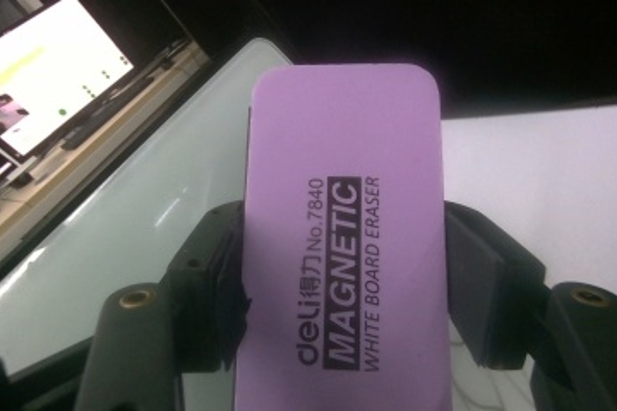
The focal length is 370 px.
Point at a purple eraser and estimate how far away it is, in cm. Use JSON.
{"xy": [345, 350], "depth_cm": 7.6}
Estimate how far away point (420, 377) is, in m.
0.08
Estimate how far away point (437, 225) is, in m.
0.08
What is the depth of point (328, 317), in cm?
7.7
